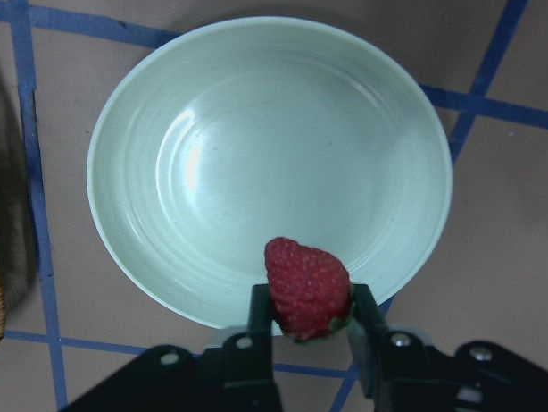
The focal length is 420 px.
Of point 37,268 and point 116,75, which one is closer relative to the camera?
point 116,75

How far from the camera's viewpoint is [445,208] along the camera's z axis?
0.745 feet

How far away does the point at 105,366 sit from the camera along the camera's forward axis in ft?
1.100

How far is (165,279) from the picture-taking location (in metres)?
0.263

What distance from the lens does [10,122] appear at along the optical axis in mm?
229

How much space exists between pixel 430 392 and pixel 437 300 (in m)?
0.237

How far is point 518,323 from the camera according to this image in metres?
0.313

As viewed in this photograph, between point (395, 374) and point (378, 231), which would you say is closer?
point (395, 374)

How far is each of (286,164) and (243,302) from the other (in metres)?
0.101

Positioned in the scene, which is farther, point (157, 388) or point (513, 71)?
point (513, 71)

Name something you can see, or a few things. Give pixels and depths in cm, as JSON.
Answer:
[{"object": "strawberry", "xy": [306, 282], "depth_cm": 14.9}, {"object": "plate", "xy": [150, 109], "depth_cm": 21.3}]

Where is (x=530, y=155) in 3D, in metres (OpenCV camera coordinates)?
(0.149, -0.030, 0.240)

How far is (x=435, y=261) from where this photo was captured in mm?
280

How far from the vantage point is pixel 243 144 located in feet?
0.757

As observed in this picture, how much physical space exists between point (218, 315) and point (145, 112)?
137 millimetres

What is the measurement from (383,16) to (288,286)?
0.458 ft

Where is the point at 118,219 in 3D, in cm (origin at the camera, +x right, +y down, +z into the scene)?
(-8.8, 0.8, 23.8)

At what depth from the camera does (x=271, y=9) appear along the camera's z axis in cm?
19.9
